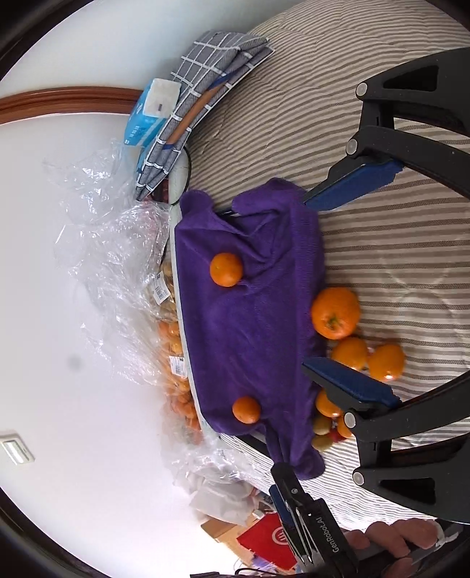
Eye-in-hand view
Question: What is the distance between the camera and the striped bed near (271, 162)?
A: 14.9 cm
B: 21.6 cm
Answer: B

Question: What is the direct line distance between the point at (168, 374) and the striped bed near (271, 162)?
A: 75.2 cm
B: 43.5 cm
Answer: B

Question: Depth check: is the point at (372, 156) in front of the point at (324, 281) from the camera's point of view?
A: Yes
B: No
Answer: A

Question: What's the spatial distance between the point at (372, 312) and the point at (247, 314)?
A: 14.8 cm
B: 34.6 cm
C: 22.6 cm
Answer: A

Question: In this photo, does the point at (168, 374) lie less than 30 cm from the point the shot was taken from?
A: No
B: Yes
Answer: A

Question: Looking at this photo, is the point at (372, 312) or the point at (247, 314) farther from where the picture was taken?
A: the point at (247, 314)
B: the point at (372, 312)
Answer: A

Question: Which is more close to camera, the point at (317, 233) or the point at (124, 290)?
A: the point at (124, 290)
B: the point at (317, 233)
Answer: B

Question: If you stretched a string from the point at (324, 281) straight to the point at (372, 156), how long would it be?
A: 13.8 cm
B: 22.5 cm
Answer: A

